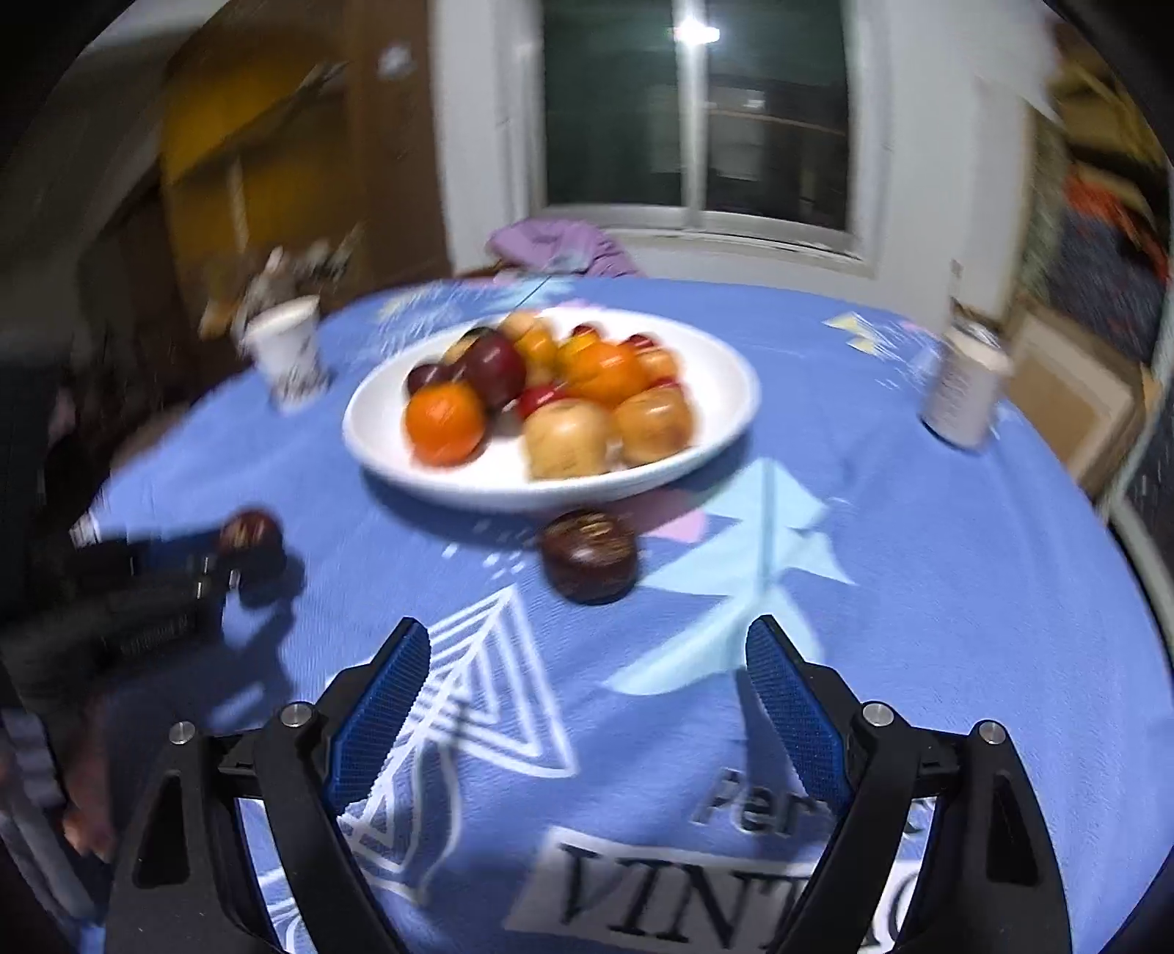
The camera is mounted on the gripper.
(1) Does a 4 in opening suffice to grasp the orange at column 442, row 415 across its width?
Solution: yes
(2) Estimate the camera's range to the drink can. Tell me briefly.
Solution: Roughly 9.4 in from the viewpoint.
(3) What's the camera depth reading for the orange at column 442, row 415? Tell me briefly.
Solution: I'd say 8.8 in.
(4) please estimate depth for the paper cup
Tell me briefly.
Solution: It's about 11.6 in away.
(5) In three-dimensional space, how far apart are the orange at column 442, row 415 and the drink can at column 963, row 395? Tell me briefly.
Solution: That's roughly 13.8 in.
